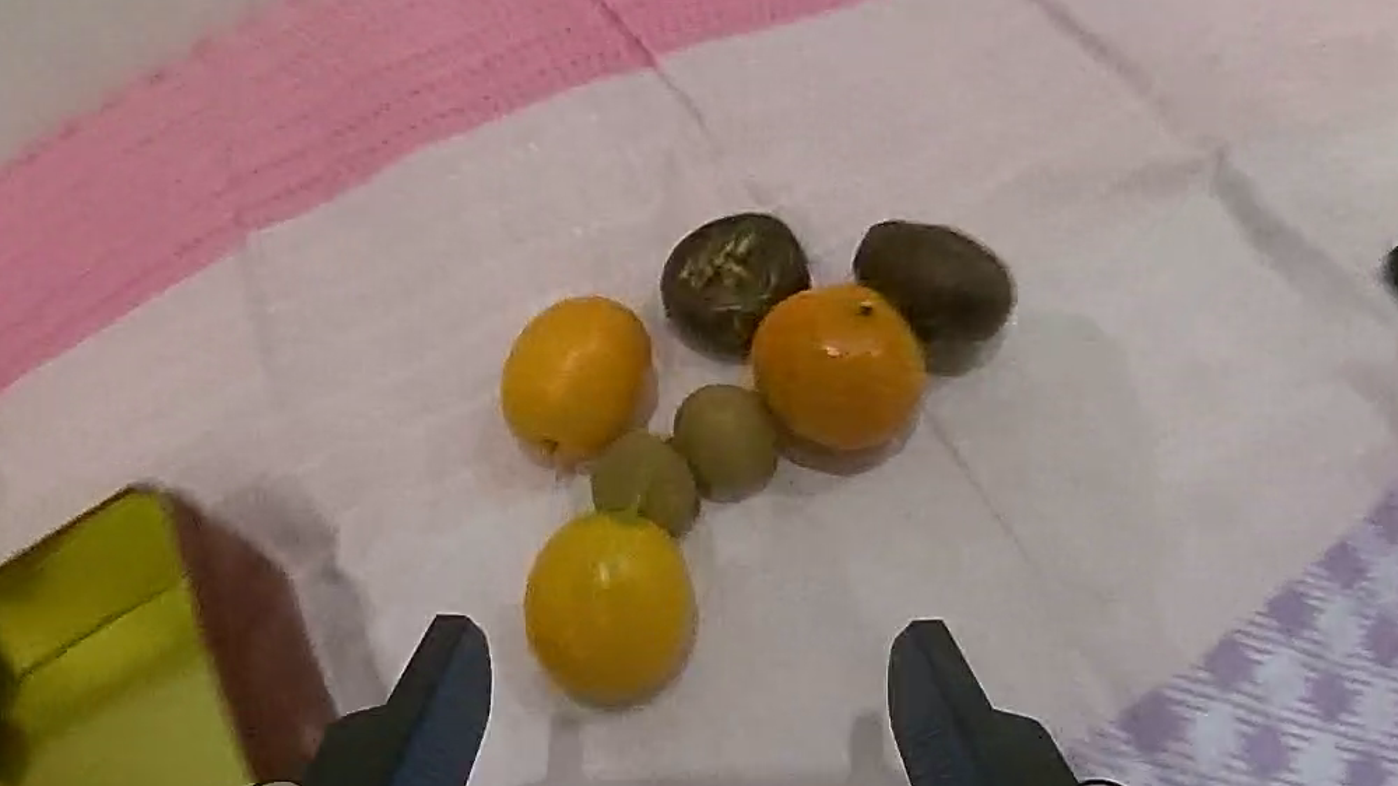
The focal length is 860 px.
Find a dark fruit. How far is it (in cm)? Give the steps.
Pixel: (733, 267)
Edge pixels: (679, 331), (784, 222)
Span in the image = √((784 - 679)² + (331 - 222)²) = 151 px
Real span ≈ 4.0 cm
Depth = focal length × real span / span in the image = 860 × 4.0 / 151 = 22.8 cm
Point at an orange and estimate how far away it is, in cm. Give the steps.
Pixel: (833, 355)
Edge pixels: (790, 298), (890, 439)
Span in the image = √((890 - 790)² + (439 - 298)²) = 173 px
Real span ≈ 4.0 cm
Depth = focal length × real span / span in the image = 860 × 4.0 / 173 = 19.9 cm
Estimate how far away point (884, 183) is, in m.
0.25
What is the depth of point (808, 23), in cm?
29.2
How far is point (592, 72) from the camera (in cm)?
28.7
